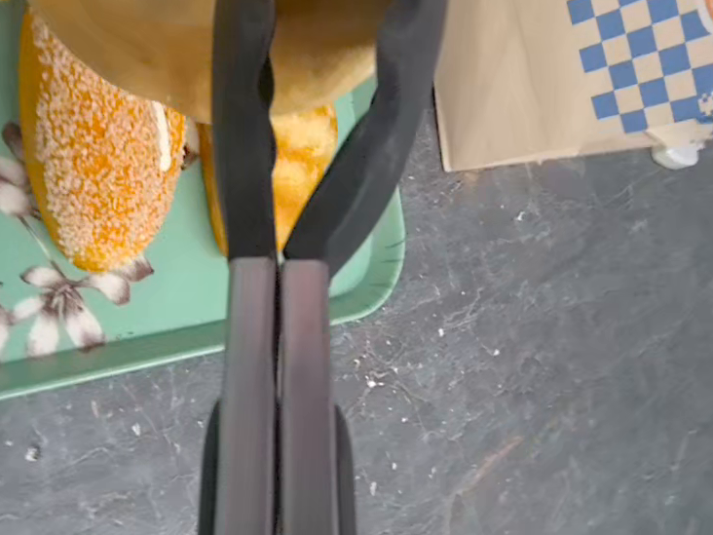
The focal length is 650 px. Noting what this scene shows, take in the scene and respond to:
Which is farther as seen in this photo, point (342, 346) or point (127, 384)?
point (342, 346)

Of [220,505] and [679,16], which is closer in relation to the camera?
[220,505]

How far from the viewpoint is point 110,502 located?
27.9 cm

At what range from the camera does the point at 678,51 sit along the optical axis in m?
0.317

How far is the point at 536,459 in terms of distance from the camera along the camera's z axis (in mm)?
469

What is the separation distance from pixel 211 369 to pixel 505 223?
0.801 ft

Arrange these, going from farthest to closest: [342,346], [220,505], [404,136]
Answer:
[342,346] > [404,136] > [220,505]

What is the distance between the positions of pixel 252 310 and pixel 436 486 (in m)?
0.345

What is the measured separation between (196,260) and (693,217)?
50.5cm

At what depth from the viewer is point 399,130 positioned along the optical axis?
0.110m

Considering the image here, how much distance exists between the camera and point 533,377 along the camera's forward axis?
0.476m

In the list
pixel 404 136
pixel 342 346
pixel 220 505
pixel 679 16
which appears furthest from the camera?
pixel 342 346

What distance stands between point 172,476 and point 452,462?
188 millimetres

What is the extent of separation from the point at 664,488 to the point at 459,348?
0.258 m

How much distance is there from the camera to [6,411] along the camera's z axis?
25.4 cm

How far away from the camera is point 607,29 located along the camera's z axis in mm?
335

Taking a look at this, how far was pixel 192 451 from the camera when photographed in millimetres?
307

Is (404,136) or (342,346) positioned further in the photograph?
(342,346)

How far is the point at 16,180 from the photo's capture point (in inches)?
10.28

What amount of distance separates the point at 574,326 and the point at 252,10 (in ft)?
1.461

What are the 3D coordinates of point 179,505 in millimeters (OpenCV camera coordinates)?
(-85, 105, 300)

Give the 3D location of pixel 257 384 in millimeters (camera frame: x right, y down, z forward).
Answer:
(-13, 14, 83)

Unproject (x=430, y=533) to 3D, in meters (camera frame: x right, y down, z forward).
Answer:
(0.041, 0.149, 0.399)
